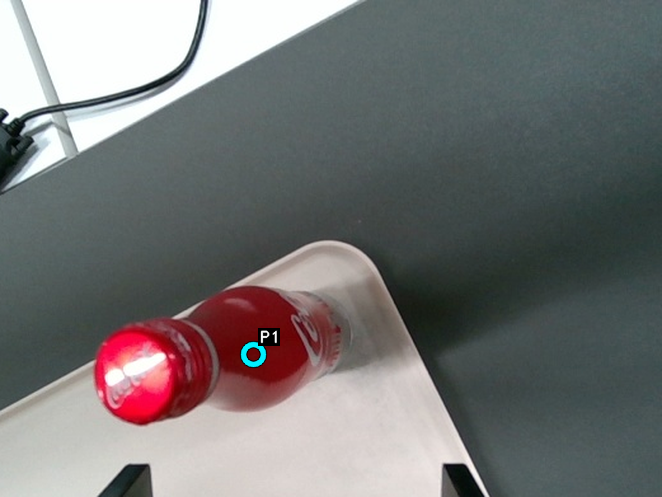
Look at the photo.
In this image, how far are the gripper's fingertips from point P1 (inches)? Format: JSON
{"result_in": 1.6}
